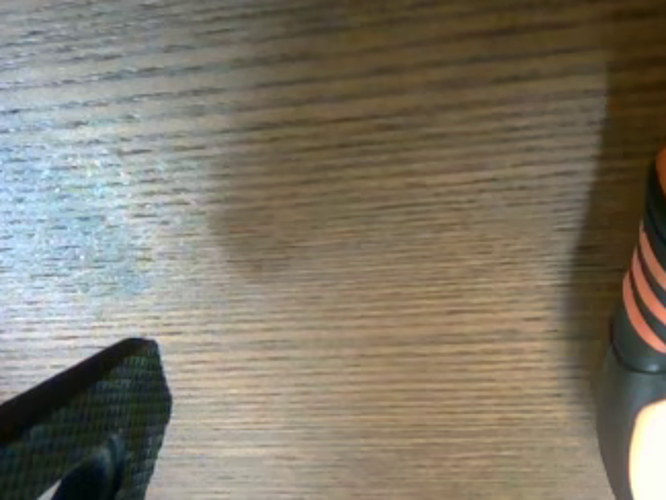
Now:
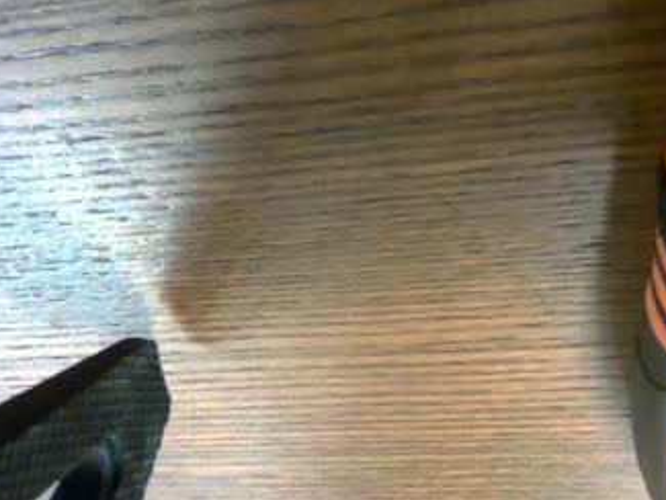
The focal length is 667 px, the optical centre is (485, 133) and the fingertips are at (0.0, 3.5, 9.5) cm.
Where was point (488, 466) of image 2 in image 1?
[493, 448]
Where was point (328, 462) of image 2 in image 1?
[346, 444]
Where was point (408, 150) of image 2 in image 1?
[423, 163]
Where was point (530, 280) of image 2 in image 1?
[532, 278]
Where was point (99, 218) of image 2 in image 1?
[143, 221]
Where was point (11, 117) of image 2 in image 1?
[69, 133]
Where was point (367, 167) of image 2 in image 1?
[387, 177]
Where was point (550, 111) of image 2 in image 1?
[549, 129]
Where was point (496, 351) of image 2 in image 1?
[501, 342]
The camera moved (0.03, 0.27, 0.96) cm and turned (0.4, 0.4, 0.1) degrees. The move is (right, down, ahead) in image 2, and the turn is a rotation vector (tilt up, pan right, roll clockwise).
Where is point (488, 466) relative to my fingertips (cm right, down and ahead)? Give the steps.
Same point in image 1: (493, 448)
Lens distortion: small, but there's too little parallax to triangulate reliably
Estimated depth ≈ 11.7 cm
Right of the camera = (x - centre x) × depth / focal length = (488 - 485) × 11.7 / 667 = 0.1 cm
Down from the camera = (y - centre y) × depth / focal length = (466 - 133) × 11.7 / 667 = 5.8 cm
From the fingertips = (right, down, depth) - fingertips = (0.1, 5.8, 11.7) - (0.0, 3.5, 9.5) = (0.1, 2.3, 2.2) cm
Between the fingers? no
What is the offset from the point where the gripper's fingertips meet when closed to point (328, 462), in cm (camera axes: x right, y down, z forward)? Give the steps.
Same point in image 1: (346, 444)
Lens distortion: small
Without the rotation = (346, 444) rotated by (-0.4, -0.4, -0.1) degrees = (341, 450)
Parallax in x = 341 - 328 = 13 px
Pixels from centre = 341 - 485 = -144 px
Depth = (focal length × move right - pixels from centre × move ahead) / parallax = (667 × 0.03 - (-144) × 0.96) / 13 = (20.01 - (-138.24)) / 13 = 158.25 / 13 = 12.2 cm
Right of the camera = (x - centre x) × depth / focal length = (328 - 485) × 12.2 / 667 = -2.9 cm
Down from the camera = (y - centre y) × depth / focal length = (462 - 133) × 12.2 / 667 = 6.0 cm
From the fingertips = (right, down, depth) - fingertips = (-2.9, 6.0, 12.2) - (0.0, 3.5, 9.5) = (-2.9, 2.5, 2.7) cm
Between the fingers? no
